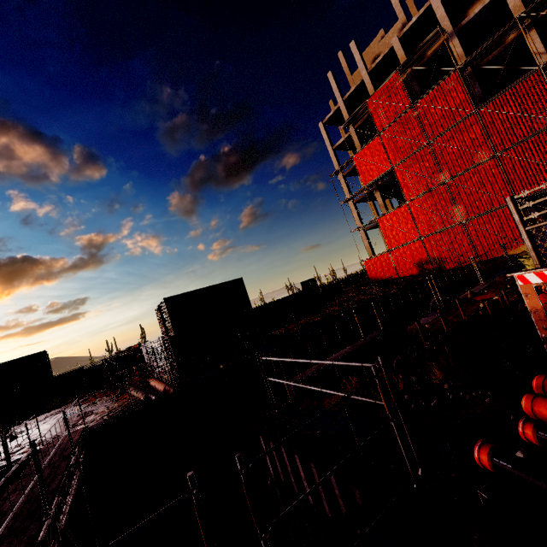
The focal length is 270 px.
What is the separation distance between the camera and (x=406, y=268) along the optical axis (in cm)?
3014

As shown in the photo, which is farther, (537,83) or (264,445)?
(537,83)

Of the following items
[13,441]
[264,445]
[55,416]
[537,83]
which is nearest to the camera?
[264,445]

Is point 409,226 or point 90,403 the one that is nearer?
point 90,403

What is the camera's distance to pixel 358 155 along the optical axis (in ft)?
105

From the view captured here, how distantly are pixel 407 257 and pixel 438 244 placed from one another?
3.56 m

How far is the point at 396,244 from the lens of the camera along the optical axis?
100ft

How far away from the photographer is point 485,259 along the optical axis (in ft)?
78.5

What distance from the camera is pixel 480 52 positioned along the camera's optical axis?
21750 millimetres

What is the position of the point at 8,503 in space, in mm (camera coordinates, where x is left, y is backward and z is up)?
(6311, -6504, -5478)

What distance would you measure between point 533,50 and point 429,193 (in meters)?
11.2

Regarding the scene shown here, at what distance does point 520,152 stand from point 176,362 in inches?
1136

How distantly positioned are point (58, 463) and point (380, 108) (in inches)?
1390

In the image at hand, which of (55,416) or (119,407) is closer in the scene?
(119,407)

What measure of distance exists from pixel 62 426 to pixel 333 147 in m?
39.0

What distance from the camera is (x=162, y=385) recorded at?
1299 cm

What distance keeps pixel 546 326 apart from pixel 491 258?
2584cm

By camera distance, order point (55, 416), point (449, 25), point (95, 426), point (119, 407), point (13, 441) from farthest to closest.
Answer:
point (449, 25) → point (55, 416) → point (13, 441) → point (119, 407) → point (95, 426)

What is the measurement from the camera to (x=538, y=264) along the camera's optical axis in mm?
3096

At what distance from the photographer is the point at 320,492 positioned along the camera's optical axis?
469 cm

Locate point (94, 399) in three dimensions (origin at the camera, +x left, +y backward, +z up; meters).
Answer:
(12.96, -19.80, -9.13)

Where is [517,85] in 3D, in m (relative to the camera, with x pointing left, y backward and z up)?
(-17.80, -19.95, 13.69)

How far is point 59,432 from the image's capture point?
12.8 metres
